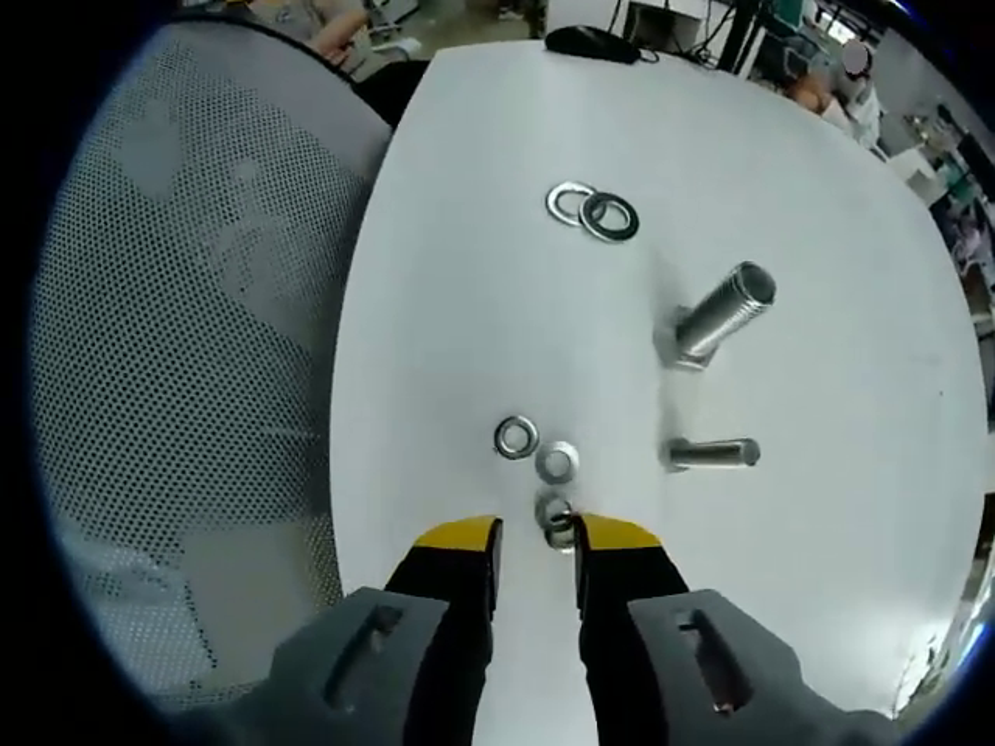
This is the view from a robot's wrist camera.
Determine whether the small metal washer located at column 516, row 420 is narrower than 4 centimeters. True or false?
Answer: True
